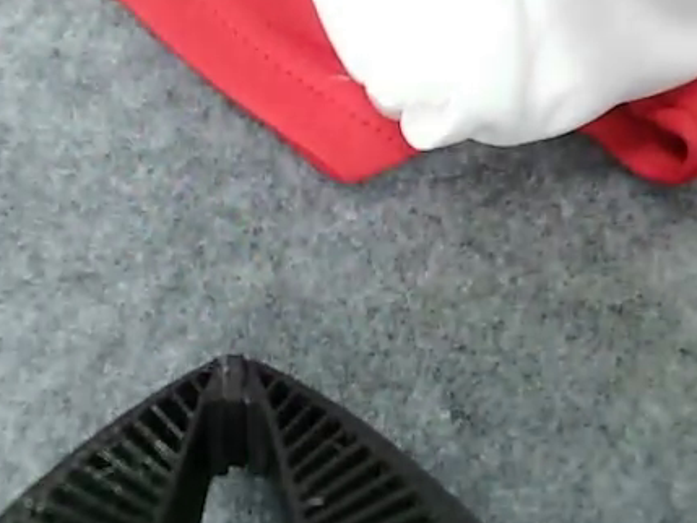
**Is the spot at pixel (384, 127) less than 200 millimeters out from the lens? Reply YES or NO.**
YES

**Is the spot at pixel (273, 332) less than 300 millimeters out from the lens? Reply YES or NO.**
YES

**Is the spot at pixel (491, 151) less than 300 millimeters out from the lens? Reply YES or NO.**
YES

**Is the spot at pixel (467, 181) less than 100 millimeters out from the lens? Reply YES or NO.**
NO

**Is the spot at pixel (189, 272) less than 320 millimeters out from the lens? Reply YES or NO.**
YES

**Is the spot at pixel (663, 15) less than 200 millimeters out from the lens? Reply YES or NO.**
YES

